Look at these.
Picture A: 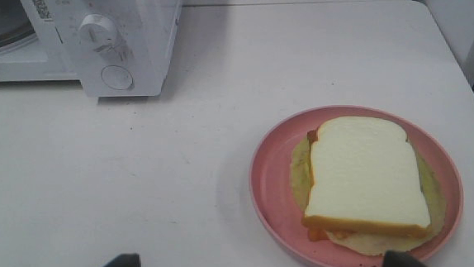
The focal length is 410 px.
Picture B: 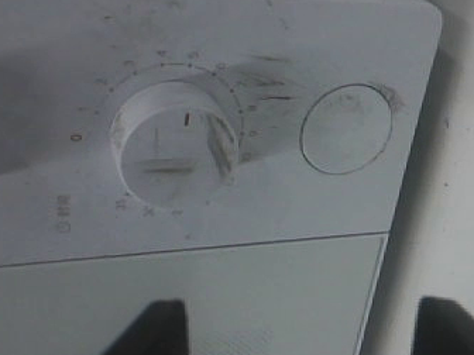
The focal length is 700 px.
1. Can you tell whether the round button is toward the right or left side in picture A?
left
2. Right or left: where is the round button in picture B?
right
